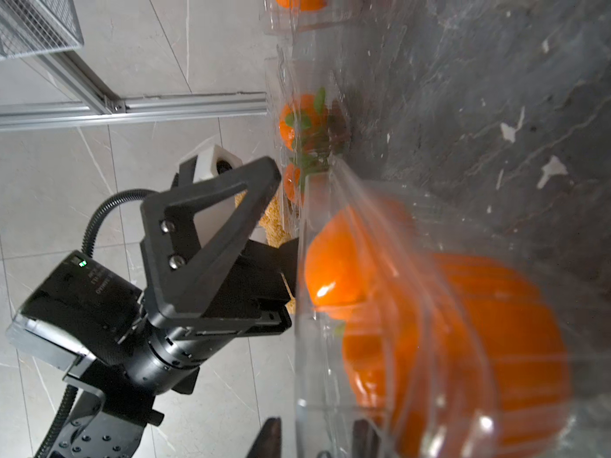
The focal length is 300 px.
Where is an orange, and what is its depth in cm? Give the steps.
Position in the image: (301, 110)
Edges: (279, 122), (326, 122)
Span in pixels = 326 - 279 = 47 px
Actual span ≈ 5.1 cm
Depth = focal length * actual span / span in pixels = 300 * 5.1 / 47 = 32.6 cm
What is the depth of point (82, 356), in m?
0.198
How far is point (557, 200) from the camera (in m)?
0.101
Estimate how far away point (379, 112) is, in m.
0.227
